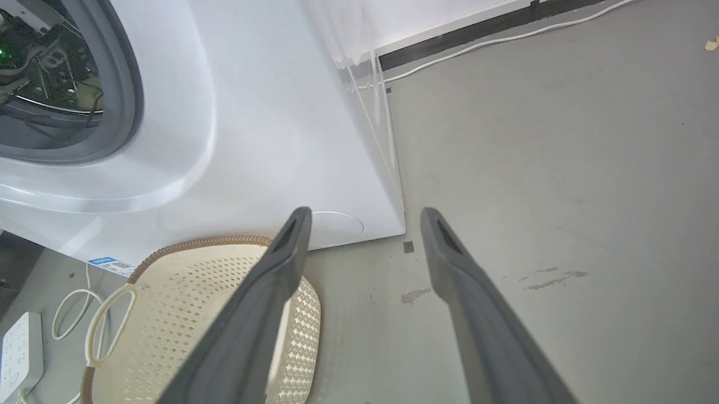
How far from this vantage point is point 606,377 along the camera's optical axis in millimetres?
294

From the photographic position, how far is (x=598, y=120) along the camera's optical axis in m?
0.471

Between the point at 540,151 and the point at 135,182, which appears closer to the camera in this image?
the point at 135,182

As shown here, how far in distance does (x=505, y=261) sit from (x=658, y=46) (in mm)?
559

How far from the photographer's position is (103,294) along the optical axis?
2.176 feet

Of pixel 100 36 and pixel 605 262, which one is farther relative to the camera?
pixel 605 262

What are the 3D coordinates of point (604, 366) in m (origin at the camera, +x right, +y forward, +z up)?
(0.287, 0.300, -0.194)

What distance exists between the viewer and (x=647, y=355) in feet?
0.951

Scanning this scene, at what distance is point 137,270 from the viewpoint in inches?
16.71

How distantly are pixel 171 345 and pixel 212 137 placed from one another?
0.397 meters

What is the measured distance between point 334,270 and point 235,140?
0.960 ft

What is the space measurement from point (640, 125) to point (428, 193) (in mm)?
368

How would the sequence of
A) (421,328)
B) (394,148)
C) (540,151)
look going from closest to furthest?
(421,328)
(540,151)
(394,148)

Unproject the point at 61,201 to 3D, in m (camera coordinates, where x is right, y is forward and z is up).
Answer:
(-0.415, 0.369, -0.004)

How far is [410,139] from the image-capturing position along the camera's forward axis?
59.9cm

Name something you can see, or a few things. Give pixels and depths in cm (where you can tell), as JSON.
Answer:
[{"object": "white power strip", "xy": [19, 348]}, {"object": "white washing machine", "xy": [253, 123], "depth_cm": 25.4}]

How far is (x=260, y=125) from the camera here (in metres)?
0.256

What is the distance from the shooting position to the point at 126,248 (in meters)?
0.465
